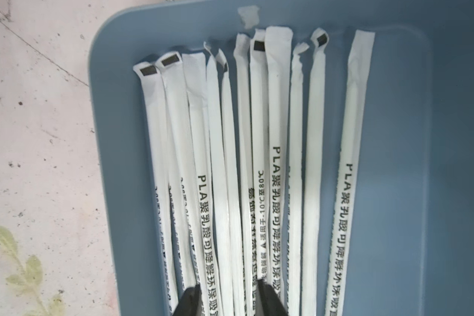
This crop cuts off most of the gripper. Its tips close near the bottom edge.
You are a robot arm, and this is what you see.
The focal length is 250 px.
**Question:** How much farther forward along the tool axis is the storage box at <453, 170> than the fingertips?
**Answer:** 55 mm

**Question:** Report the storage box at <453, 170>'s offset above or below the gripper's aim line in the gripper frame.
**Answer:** 23 mm up

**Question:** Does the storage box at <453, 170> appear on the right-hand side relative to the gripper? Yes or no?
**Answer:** Yes

